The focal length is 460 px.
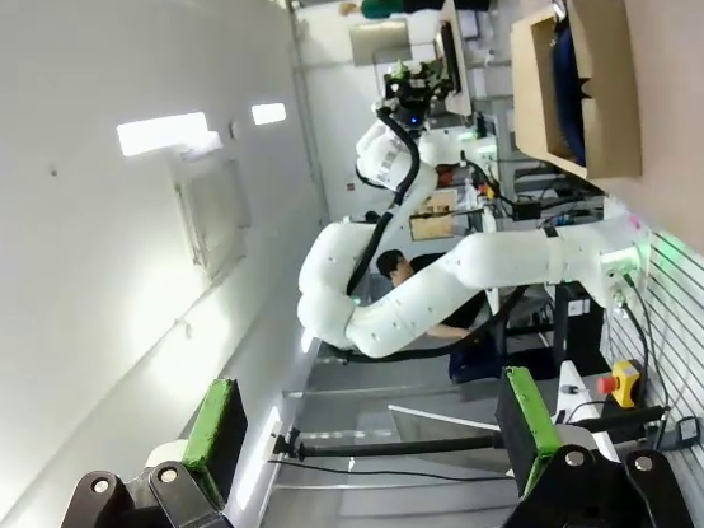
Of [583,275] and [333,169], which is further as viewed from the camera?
[333,169]

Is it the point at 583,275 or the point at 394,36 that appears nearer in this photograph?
the point at 583,275

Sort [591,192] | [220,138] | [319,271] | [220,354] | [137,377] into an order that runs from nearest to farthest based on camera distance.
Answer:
[319,271], [137,377], [591,192], [220,354], [220,138]

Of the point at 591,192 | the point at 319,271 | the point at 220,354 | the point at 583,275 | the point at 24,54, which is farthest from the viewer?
the point at 220,354

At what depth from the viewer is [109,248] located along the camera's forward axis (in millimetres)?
1988

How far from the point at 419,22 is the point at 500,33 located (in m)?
1.629

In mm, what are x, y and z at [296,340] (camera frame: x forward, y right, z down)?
(4420, -533, 738)

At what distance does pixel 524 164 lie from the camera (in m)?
2.247

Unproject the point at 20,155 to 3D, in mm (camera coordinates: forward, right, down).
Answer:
(1459, -1298, -428)

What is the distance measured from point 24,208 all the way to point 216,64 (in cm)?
226.7

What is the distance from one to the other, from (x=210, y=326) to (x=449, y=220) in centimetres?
177.9

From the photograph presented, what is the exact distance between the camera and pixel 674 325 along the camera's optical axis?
2.244ft

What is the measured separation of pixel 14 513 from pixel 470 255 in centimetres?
171.9

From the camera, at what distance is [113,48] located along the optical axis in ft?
6.721

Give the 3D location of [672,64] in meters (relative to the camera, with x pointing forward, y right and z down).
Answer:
(0.390, 0.355, -0.220)

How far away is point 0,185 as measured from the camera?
4.431 ft

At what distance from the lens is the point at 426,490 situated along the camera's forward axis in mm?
3011

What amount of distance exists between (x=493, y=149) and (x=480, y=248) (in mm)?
1586

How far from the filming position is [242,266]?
3434 mm

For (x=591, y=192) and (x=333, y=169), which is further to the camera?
(x=333, y=169)

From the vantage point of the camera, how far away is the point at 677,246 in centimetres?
65.0

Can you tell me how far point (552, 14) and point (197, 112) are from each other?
285.0cm

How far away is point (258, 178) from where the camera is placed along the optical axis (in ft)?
13.103
